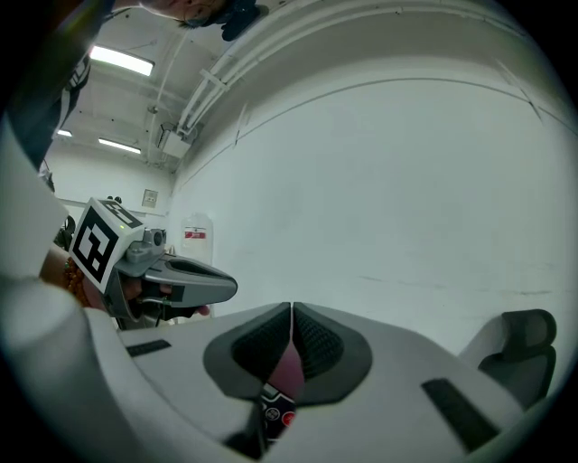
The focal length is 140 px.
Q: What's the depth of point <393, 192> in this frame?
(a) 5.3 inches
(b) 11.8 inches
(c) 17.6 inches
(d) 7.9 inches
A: (c)
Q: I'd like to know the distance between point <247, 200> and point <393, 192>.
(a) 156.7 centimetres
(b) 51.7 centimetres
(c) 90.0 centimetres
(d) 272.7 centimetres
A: (c)
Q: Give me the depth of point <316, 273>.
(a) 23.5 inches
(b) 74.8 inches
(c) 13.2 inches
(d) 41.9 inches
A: (a)
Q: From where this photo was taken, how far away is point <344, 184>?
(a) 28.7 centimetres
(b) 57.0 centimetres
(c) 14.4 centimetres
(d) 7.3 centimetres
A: (b)
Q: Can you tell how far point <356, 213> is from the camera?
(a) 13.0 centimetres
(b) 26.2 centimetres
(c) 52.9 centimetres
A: (c)
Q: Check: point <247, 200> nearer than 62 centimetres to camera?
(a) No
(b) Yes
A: (a)
